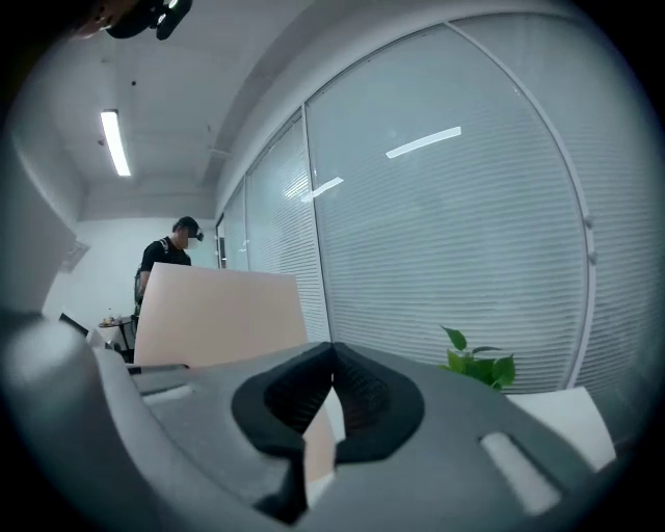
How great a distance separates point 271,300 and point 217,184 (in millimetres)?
3922

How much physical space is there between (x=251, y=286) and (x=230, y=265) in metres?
2.334

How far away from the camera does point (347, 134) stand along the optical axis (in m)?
0.648

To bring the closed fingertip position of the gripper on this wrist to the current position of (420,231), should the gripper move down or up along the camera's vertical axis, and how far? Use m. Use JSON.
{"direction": "up", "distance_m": 0.175}

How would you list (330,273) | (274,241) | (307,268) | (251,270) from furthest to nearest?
(251,270), (274,241), (307,268), (330,273)

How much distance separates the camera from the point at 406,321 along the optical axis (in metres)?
0.549

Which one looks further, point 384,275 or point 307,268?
point 307,268

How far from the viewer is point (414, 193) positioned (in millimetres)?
496

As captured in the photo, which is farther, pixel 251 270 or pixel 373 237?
pixel 251 270

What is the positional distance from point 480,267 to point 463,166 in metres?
0.330

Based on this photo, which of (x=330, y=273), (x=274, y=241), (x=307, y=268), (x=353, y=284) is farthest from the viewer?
(x=274, y=241)

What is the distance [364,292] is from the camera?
666 millimetres

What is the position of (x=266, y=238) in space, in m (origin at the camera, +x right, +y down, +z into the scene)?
(-0.555, -0.230, 1.222)

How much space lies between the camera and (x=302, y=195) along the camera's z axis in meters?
0.887

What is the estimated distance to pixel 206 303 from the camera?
0.607 ft

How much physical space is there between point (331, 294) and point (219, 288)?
61.6cm

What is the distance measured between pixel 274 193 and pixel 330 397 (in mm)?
1284

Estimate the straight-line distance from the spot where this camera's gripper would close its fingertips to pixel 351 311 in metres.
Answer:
0.638

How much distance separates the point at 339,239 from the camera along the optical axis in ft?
2.405

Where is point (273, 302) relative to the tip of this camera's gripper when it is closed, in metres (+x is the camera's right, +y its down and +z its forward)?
(-0.097, 0.010, 0.150)

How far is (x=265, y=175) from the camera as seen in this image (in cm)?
122.0

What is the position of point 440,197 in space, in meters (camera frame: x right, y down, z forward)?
(0.354, -0.229, 0.440)

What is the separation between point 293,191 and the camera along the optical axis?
94.9 cm

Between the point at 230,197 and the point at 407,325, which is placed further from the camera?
the point at 230,197

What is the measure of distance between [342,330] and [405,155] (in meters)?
0.832

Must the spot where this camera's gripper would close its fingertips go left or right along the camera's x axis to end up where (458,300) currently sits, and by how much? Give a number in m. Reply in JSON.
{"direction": "right", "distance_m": 0.414}

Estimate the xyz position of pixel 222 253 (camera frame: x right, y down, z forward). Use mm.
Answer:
(-2334, -281, 2889)
